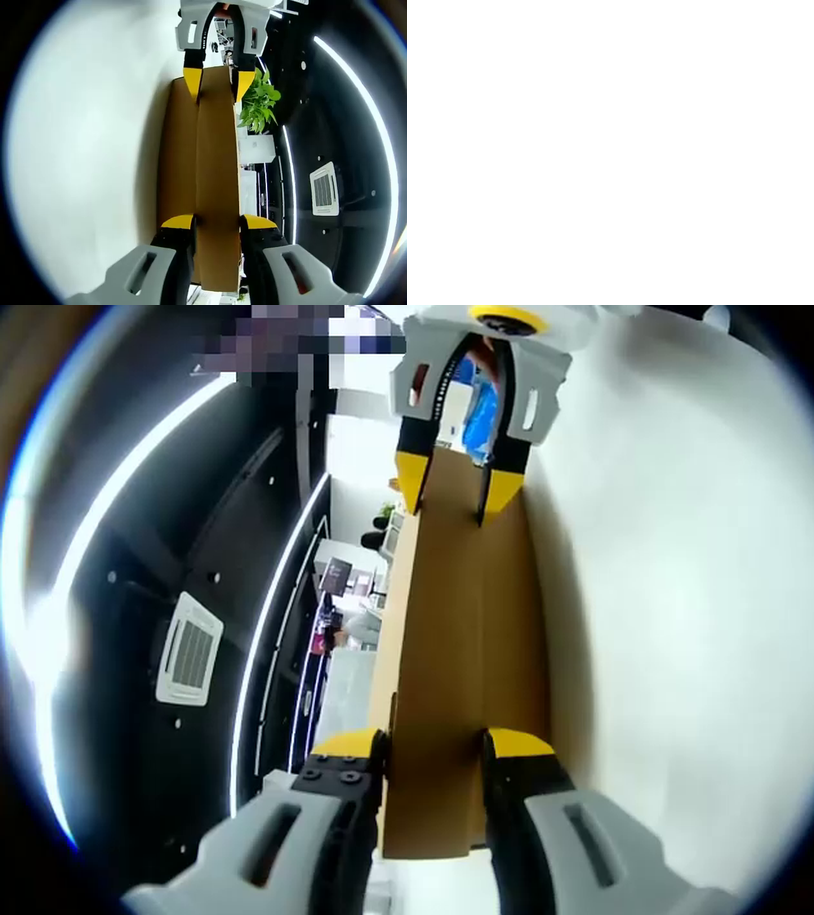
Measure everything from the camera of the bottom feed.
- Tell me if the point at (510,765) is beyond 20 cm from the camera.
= No
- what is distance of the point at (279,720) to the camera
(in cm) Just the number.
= 476.2
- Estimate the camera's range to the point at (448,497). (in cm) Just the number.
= 17.1
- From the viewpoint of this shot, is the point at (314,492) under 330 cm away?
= No
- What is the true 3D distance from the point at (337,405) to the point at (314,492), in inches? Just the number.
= 68.4
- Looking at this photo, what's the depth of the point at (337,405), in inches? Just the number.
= 147.9
